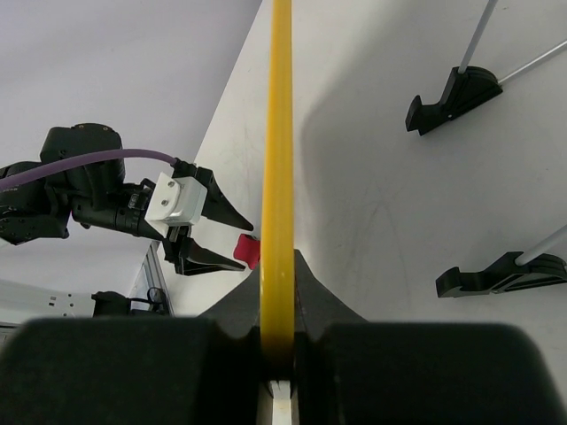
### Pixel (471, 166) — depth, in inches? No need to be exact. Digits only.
11

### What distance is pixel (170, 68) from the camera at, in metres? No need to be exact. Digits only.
0.79

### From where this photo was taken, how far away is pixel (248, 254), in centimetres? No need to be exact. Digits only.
47

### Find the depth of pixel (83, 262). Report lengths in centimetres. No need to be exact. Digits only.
88

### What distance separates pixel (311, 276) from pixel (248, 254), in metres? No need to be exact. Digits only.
0.36

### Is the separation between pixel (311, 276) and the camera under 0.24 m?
Yes

